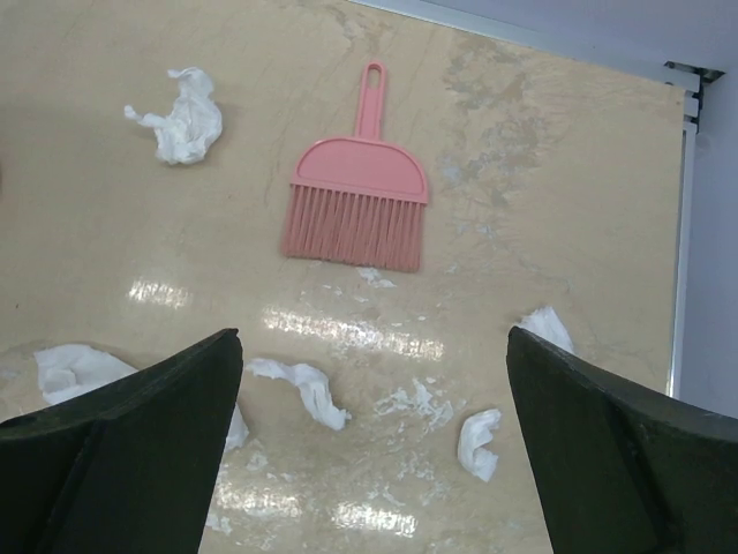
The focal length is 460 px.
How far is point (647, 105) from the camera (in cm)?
45.8
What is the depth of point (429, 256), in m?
0.403
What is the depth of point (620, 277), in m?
0.423
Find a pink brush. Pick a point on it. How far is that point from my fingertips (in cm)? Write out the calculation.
Where the fingertips would meet: at (373, 338), depth ≈ 14.9 cm
Pink brush: at (360, 189), depth ≈ 40.0 cm
Ahead = object depth - fingertip depth = 40.0 - 14.9 = 25.1 cm
Right of the fingertips ≈ -1.4 cm
Down from the fingertips ≈ -10.1 cm
Distance = sqrt(ahead^2 + right^2 + down^2) = sqrt(25.1^2 + (-1.4)^2 + (-10.1)^2) = 27.1 cm
